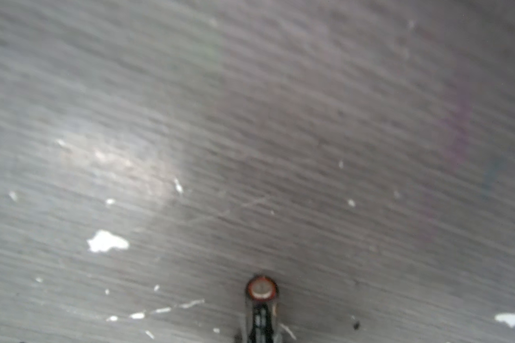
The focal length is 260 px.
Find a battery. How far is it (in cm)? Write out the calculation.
Location: (261, 287)
Opposite edges: (247, 334), (278, 334)
Size in the image = 278 - 247 = 31 px
Real size: about 1.0 cm
Distance = focal length * real size / size in the image = 260 * 1.0 / 31 = 8.4 cm
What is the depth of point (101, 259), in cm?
7.7
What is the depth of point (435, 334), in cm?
9.7
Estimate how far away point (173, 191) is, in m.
0.067
